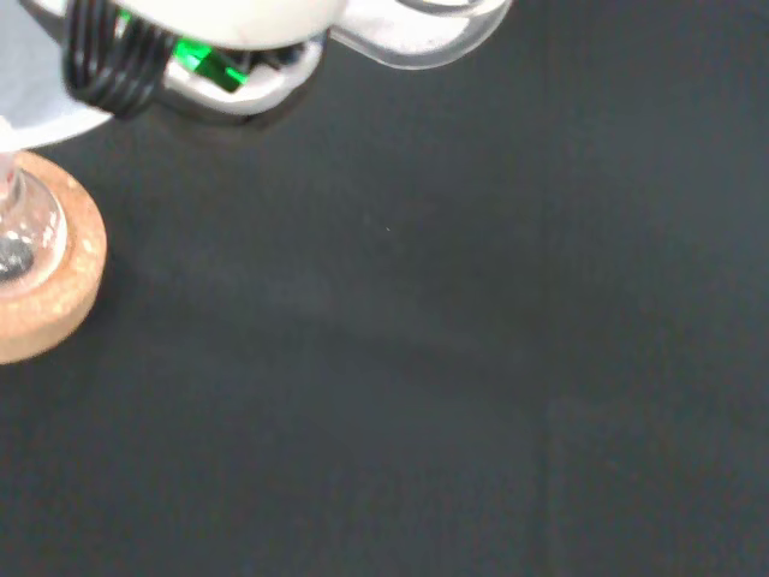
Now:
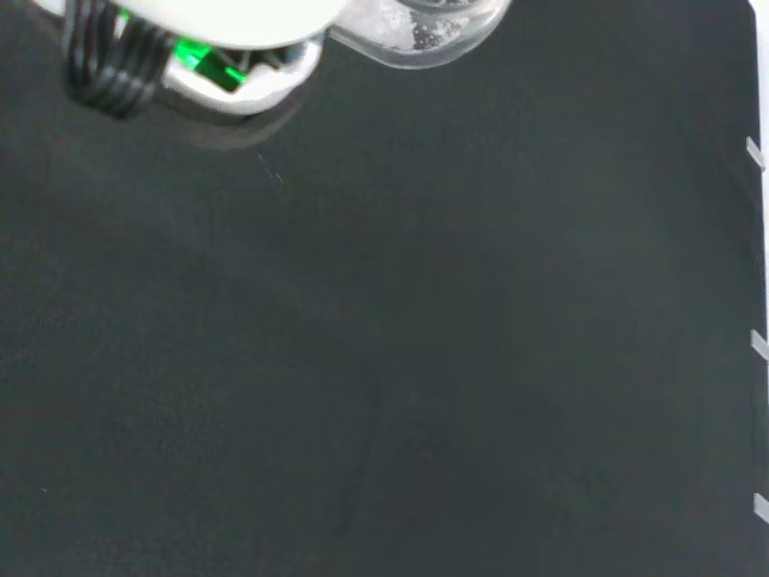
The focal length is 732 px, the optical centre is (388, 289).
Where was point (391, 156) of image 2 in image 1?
[494, 180]
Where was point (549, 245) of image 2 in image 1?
[690, 219]
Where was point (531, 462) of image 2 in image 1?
[733, 449]
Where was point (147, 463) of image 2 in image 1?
[333, 528]
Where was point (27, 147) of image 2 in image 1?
[165, 270]
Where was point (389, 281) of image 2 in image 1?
[525, 301]
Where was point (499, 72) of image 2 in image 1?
[586, 65]
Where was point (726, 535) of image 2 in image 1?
out of view
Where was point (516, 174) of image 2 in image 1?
[632, 159]
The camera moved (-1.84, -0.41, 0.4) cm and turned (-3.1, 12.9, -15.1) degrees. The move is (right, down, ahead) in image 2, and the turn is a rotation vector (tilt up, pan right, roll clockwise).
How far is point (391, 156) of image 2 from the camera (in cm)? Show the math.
In image 1: (494, 180)
Lens distortion: small
Without the rotation = (494, 180) rotated by (3.1, -12.9, 15.1) degrees = (360, 151)
Disparity in x = 360 − 391 = -31 px
Pixels from centre = 360 − 388 = -28 px
Depth = (focal length × move right − pixels from centre × move ahead) / disparity = (732 × (-1.84) − (-28) × 0.4) / (-31) = (-1346.88 − (-11.2)) / (-31) = -1335.68 / (-31) = 43.1 cm
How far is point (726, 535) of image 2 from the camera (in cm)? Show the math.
In image 1: out of view, so can't triangulate
Depth by eye ≈ 62.8 cm
